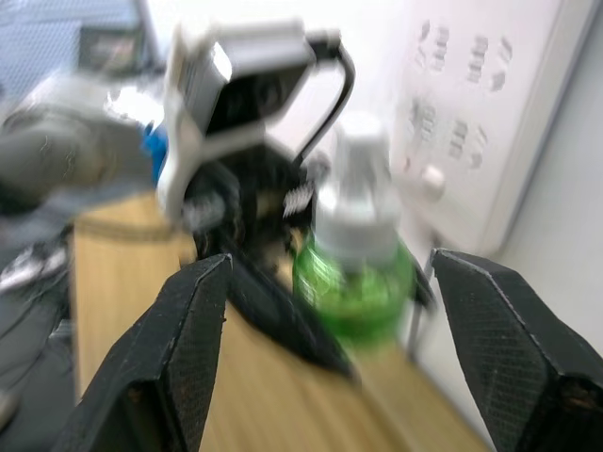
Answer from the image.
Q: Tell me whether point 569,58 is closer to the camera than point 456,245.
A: Yes.
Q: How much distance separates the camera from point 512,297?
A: 7.1 cm.
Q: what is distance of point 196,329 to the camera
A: 7.3 cm.
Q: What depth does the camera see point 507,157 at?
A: 19.2 cm.
